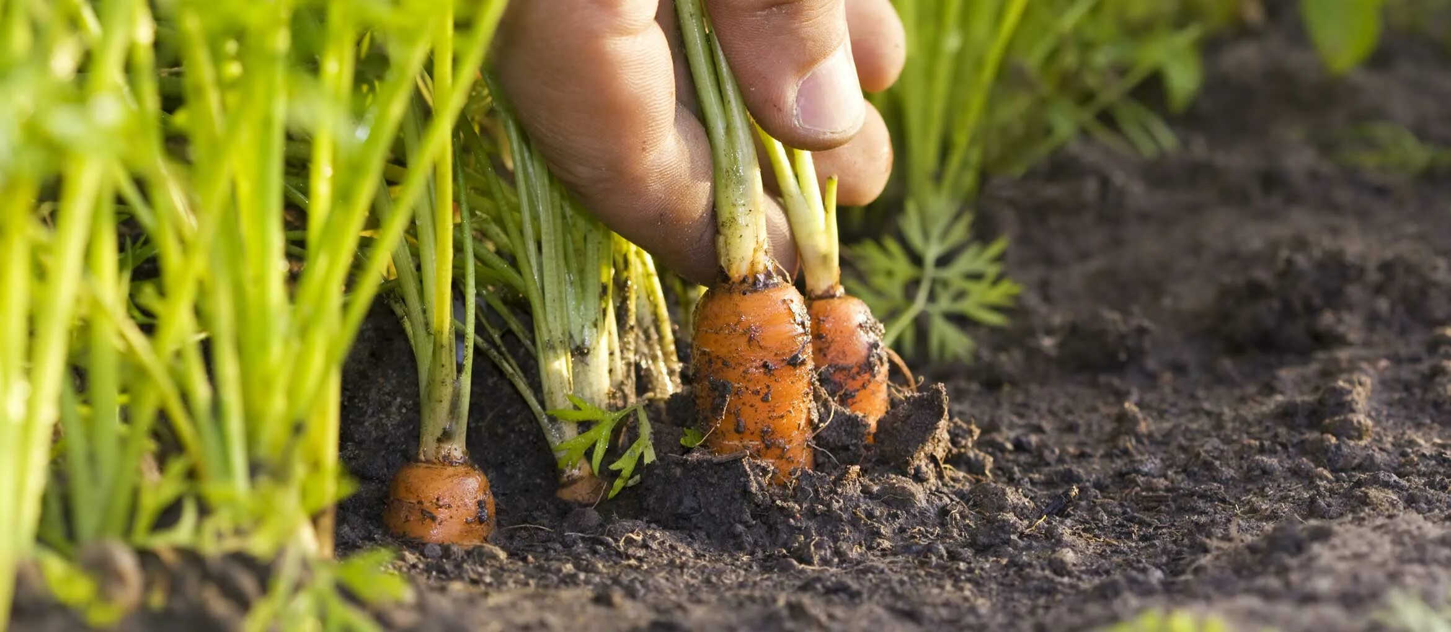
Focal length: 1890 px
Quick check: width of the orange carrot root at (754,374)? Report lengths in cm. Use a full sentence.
The true width of the orange carrot root at (754,374) is 2.6 centimetres.
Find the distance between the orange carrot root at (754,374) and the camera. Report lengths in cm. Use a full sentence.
In camera coordinates, the orange carrot root at (754,374) has a depth of 41.1 centimetres.
